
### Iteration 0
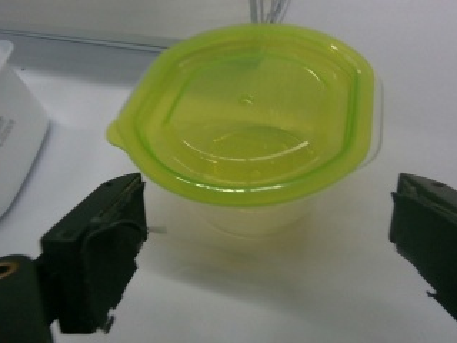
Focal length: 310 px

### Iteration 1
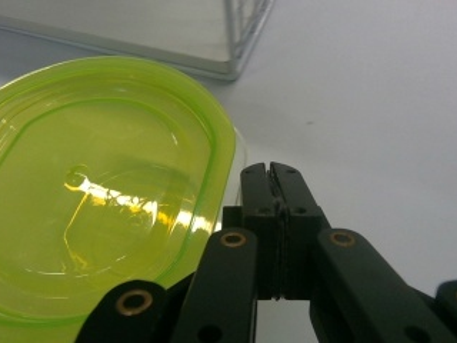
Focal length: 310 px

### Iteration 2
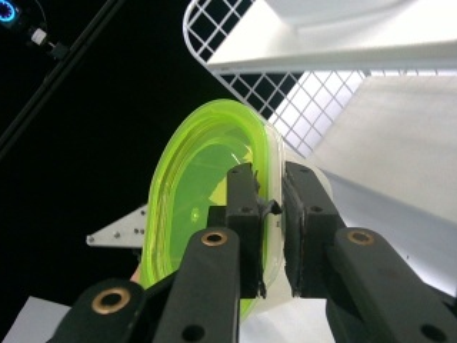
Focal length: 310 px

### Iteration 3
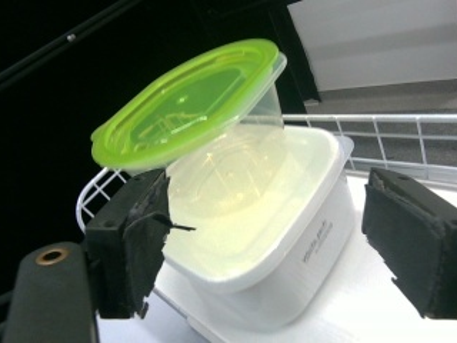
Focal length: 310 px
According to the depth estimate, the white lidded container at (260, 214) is 0.16 meters from the camera.
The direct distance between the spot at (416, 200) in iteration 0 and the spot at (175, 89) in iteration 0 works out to 0.12 meters.
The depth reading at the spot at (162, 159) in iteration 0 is 0.13 meters.
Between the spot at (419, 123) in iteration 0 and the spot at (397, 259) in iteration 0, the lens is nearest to the spot at (397, 259) in iteration 0.
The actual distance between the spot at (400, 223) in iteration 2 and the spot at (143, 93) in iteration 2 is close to 0.99 meters.
